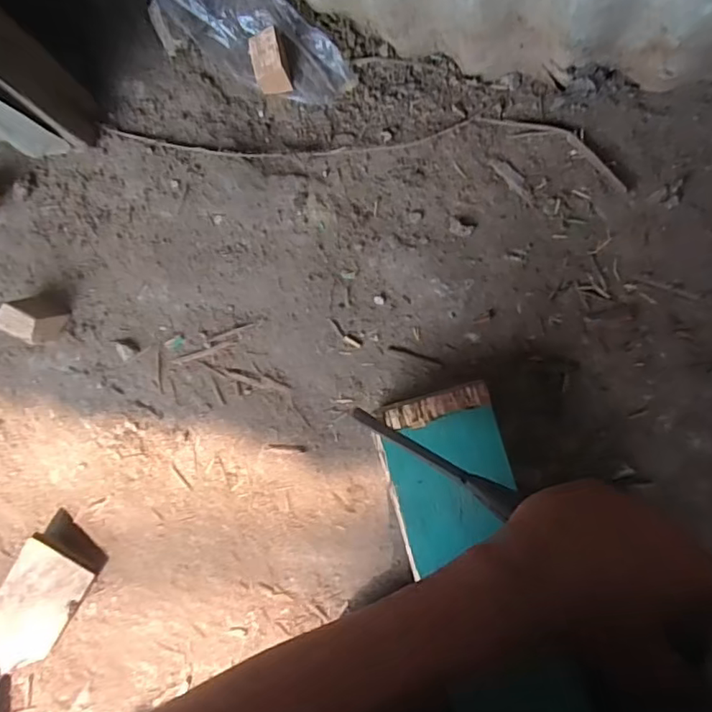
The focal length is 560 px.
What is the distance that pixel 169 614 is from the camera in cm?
50.9

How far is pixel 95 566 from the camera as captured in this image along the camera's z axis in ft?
1.666

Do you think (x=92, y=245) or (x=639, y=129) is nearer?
(x=639, y=129)

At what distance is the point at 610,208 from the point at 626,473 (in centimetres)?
21.8

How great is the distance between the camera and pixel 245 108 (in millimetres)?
503

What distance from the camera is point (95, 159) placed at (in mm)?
509

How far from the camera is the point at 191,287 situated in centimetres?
49.4

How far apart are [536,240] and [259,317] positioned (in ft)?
0.804

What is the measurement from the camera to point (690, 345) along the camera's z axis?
0.447 meters

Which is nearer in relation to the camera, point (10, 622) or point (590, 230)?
point (590, 230)

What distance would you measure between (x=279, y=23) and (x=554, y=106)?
0.834 ft

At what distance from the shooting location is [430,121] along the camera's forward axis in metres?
0.484

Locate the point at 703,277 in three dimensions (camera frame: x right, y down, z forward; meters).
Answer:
(0.282, -0.064, 0.444)

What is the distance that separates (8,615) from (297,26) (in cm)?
56.8

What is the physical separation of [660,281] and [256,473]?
37.4 cm

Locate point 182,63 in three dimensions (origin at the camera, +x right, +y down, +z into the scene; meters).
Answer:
(-0.159, -0.269, 0.503)

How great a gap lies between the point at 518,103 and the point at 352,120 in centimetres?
14.8

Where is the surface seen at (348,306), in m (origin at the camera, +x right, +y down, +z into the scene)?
(-0.006, -0.043, 0.480)

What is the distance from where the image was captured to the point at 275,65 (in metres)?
0.470

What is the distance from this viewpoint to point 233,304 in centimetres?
49.0
